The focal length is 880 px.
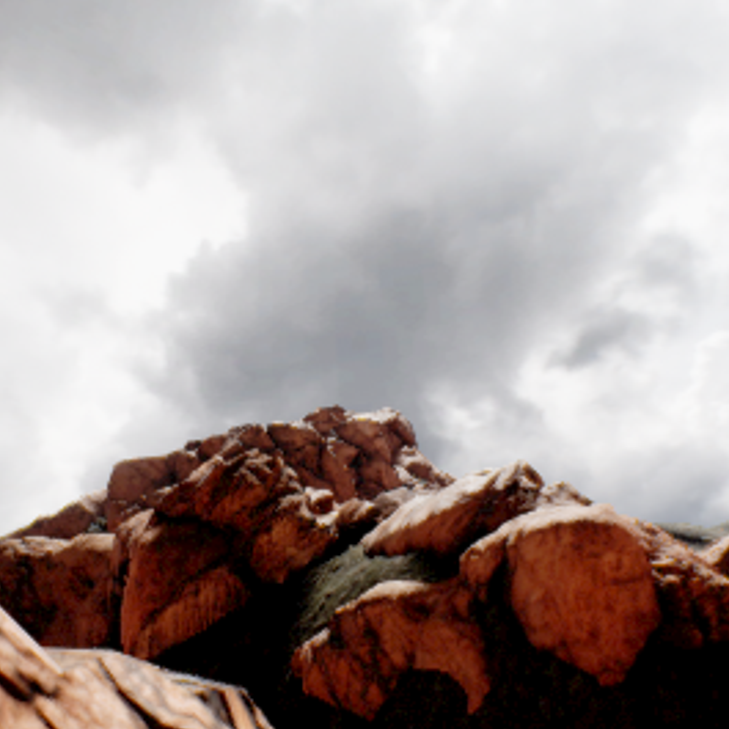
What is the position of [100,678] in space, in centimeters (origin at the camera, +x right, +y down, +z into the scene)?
(-399, 468, 1293)

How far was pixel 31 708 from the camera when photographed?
10.8 metres

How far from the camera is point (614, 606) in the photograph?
27707 millimetres

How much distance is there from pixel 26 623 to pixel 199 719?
1991 inches

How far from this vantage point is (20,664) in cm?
1114

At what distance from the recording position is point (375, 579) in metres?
36.8

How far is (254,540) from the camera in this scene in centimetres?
4508

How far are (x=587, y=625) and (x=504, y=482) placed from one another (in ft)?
30.1

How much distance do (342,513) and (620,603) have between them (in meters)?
21.4

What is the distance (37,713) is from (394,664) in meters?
21.9

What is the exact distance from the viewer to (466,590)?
31.6m

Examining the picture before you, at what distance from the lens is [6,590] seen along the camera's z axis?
5957 cm

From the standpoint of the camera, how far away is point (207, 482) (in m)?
47.7

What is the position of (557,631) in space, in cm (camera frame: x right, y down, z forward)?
(577, 830, 2817)

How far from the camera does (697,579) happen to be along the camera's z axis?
1214 inches

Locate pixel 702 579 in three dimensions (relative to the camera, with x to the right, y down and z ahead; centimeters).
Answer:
(1115, 725, 3096)

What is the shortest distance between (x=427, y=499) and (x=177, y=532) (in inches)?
625
